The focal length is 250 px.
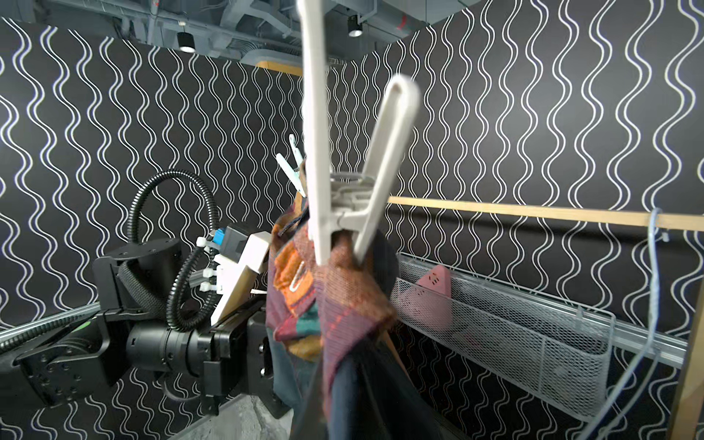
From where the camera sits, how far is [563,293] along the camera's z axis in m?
0.459

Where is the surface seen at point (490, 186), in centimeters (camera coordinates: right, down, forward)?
(31.5, -6.0, 52.6)

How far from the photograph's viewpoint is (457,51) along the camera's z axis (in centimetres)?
53.1

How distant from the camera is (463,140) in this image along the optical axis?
21.65 inches

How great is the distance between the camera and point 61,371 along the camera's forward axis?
23.4 cm

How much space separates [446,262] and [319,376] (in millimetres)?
616

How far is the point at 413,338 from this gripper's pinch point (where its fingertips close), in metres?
0.738

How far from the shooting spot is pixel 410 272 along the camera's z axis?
63.8 cm

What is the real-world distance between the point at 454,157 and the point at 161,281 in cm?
57.8

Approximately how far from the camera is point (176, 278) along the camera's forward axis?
0.236 metres

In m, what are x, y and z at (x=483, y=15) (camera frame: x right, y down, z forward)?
(0.279, -0.370, 0.486)

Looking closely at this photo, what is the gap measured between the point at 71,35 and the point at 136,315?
60.0cm

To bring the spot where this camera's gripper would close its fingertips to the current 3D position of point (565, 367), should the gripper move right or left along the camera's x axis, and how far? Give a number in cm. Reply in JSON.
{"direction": "right", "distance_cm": 31.9}

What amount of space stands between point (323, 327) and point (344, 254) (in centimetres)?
2.2

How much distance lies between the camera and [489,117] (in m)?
0.505

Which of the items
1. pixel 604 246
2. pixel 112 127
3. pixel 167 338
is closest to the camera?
pixel 167 338

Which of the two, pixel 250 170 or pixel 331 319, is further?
pixel 250 170

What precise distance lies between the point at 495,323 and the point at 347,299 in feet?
1.501

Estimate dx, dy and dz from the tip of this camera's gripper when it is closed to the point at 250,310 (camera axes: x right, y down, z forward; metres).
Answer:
(-0.095, 0.039, 0.157)

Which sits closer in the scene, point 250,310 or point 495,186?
point 250,310

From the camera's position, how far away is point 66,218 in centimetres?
51.8

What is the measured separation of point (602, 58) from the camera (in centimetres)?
37.7

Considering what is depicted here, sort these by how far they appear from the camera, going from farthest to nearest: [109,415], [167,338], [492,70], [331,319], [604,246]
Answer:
1. [109,415]
2. [492,70]
3. [604,246]
4. [167,338]
5. [331,319]

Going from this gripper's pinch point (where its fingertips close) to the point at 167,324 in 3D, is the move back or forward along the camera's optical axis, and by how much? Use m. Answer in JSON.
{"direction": "forward", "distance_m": 0.150}

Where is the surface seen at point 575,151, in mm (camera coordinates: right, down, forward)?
(393, -103, 414)

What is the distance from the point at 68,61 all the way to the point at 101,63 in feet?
0.161

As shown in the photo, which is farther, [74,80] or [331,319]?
[74,80]
